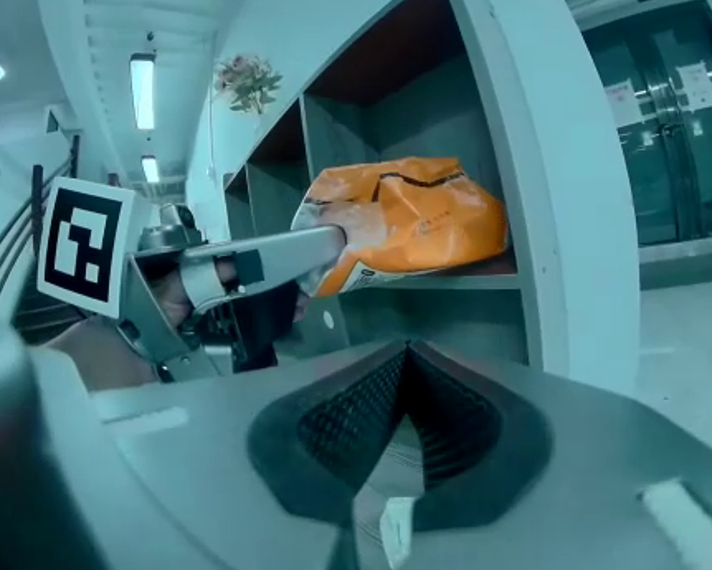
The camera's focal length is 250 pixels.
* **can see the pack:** yes
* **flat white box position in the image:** not visible
